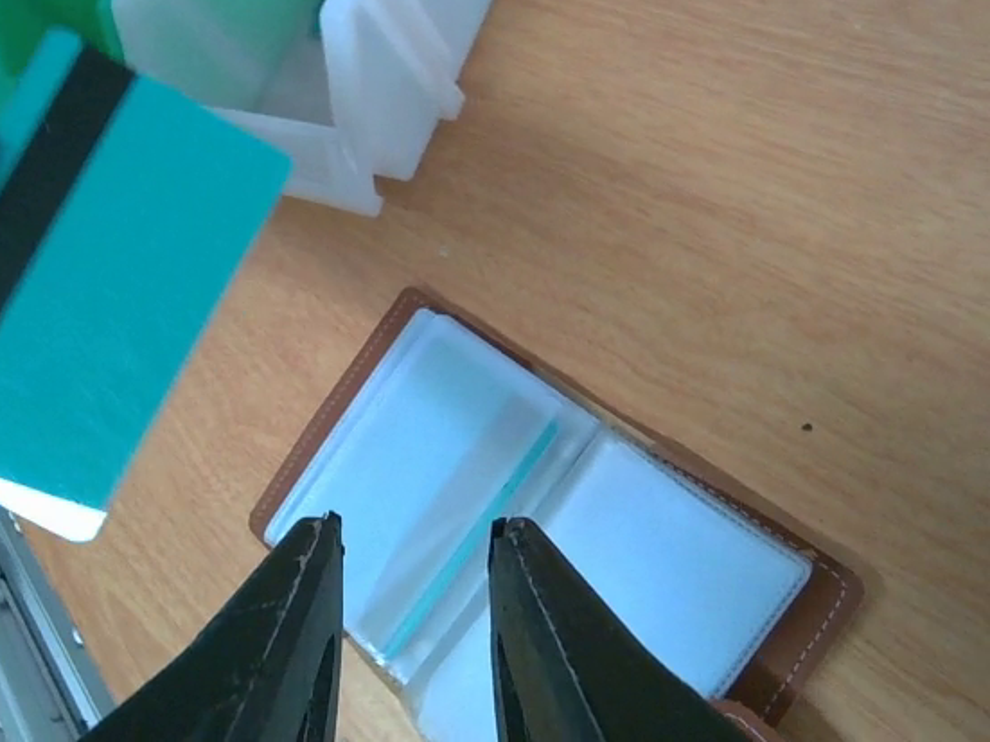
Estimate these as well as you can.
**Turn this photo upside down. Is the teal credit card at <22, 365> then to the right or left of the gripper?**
right

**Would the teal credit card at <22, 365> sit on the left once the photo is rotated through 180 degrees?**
no

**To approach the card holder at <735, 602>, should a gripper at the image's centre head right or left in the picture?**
right

